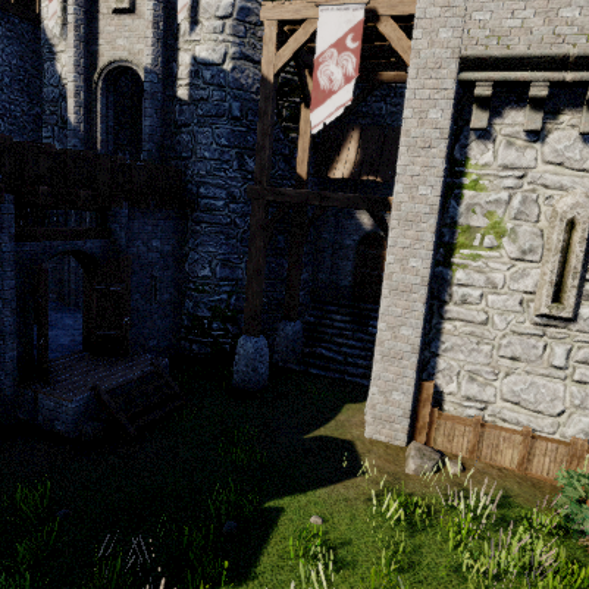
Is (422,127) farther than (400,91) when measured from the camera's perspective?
No

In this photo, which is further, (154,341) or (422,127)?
(154,341)

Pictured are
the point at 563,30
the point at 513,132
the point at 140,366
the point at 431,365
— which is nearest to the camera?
the point at 563,30

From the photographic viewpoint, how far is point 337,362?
596 inches

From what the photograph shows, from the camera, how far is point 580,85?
8.46 metres

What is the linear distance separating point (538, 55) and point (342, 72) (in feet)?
13.6

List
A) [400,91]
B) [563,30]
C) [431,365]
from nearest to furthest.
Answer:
[563,30] < [431,365] < [400,91]

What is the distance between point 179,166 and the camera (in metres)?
14.8

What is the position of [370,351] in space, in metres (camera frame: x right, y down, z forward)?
(2.56, 1.88, 15.31)

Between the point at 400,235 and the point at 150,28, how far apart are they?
32.4 feet

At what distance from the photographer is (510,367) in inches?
386

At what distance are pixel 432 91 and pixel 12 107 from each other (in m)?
14.7

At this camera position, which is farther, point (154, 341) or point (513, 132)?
point (154, 341)

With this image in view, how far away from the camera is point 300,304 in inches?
669

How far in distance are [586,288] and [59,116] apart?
16.7 m

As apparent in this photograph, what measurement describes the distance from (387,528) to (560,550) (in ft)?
8.67

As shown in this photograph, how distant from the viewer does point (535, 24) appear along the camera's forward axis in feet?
27.4

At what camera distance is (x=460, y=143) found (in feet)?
31.5

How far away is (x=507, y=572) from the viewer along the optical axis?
271 inches

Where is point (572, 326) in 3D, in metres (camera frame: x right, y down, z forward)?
(5.67, 0.66, 9.21)

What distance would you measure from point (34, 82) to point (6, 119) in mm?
1816

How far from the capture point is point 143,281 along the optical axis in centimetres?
1366

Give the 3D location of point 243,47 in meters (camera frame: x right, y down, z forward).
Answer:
(-1.45, -7.24, 13.91)
